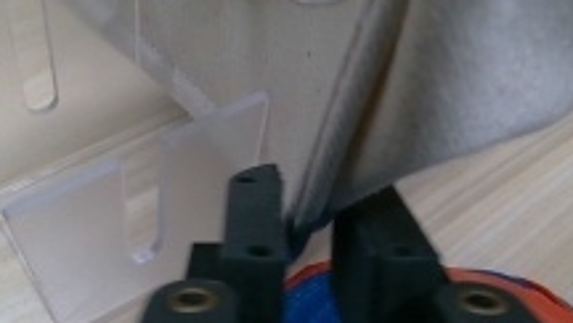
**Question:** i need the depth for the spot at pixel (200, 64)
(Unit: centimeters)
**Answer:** 17.0

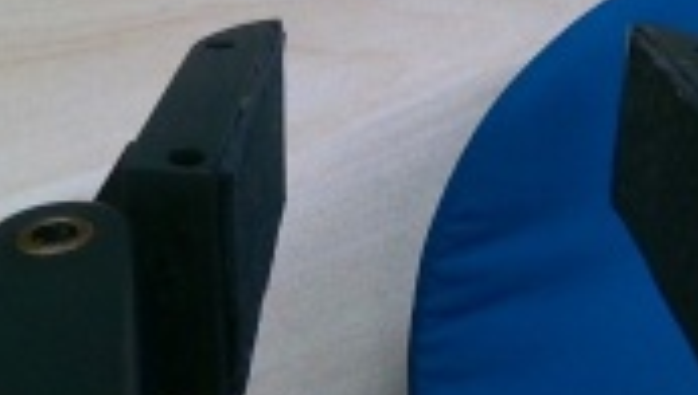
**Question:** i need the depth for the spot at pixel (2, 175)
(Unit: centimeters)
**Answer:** 16.2

